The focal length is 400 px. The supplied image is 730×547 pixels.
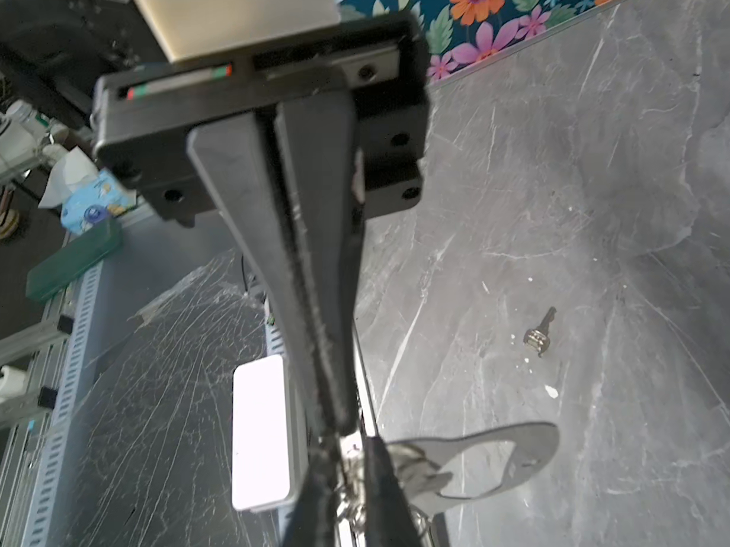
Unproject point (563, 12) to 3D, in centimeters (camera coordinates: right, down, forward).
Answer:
(35.9, -44.7, 69.6)

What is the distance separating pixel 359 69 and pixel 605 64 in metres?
0.63

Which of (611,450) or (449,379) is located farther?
(449,379)

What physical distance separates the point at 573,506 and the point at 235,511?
1.350ft

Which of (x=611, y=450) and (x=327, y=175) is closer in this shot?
(x=327, y=175)

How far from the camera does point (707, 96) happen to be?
0.51 m

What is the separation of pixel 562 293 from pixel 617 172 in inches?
6.76

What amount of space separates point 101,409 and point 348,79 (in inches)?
26.36

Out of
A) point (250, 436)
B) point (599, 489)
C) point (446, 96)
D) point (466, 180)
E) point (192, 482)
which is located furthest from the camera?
point (446, 96)

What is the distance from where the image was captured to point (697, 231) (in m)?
0.45

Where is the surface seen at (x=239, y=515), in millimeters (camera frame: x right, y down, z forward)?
(-22, 39, 74)

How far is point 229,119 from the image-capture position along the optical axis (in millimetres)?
104

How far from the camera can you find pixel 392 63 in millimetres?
121

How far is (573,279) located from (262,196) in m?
0.46

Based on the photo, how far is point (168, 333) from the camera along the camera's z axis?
0.62 metres

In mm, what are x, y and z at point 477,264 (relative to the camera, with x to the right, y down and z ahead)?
(142, -14, 516)

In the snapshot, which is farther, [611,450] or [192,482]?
[192,482]

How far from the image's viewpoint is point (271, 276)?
0.10 m

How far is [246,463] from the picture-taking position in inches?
17.29

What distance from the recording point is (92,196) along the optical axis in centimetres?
77.1

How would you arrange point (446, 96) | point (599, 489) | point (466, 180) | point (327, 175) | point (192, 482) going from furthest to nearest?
1. point (446, 96)
2. point (466, 180)
3. point (192, 482)
4. point (599, 489)
5. point (327, 175)

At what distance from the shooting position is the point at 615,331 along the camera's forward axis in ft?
1.44

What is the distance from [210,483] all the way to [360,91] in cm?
51.3
